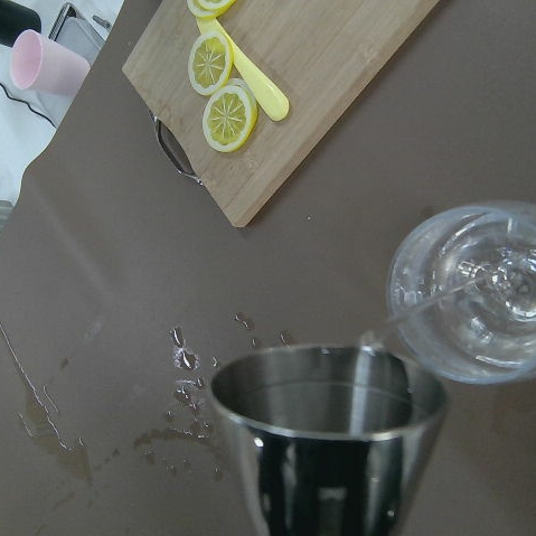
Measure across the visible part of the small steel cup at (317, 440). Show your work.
True span ~ 8.1 cm
Edge pixels: (225, 440), (433, 440)
Span in the image = 433 - 225 = 208 px
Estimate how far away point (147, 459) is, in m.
0.572
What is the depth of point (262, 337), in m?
0.480
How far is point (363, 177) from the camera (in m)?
0.421
